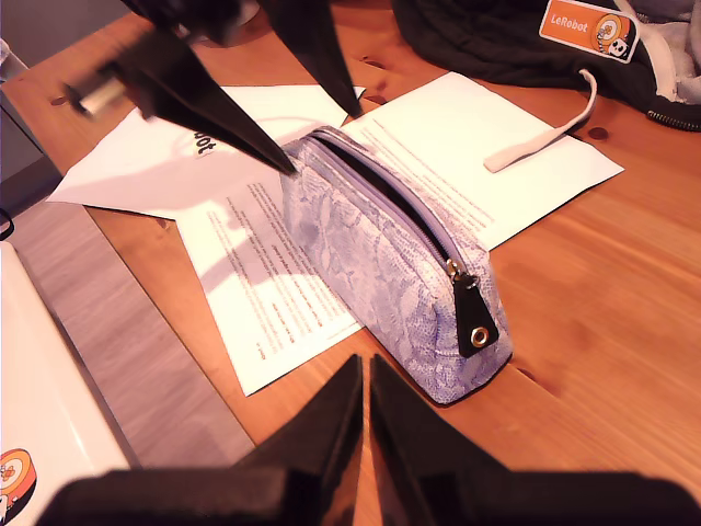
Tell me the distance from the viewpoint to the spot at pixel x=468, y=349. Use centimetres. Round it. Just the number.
23
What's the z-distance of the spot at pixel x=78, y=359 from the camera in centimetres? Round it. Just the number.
36
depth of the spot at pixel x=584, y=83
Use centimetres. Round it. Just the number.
42
